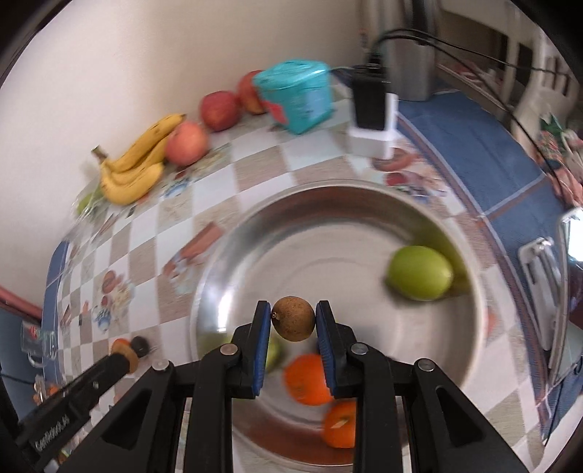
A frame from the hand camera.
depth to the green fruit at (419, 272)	5.3 inches
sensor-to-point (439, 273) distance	5.0 inches
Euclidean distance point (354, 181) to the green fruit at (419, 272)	3.6 inches
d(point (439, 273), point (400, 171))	5.0 inches
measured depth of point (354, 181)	7.0 inches
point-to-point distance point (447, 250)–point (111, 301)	16.4 inches
